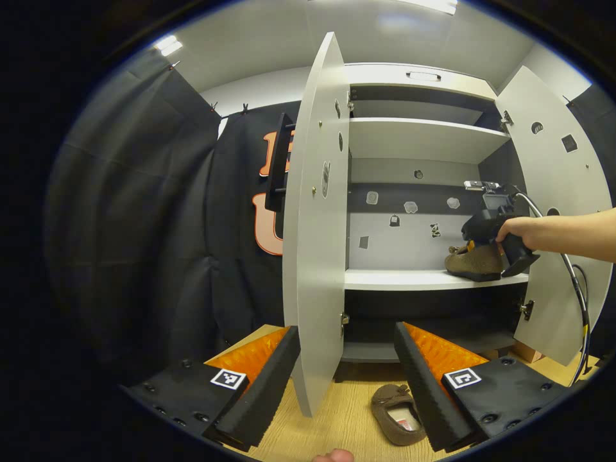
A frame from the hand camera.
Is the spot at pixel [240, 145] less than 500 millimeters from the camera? nope
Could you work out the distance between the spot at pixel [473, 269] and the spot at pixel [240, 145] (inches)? They're about 51.9 inches apart.
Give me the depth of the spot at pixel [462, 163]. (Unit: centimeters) It's 62.1 centimeters away.
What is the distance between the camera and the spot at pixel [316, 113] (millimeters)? About 222 millimeters from the camera.
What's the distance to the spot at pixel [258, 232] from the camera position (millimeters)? Its depth is about 1022 millimeters.
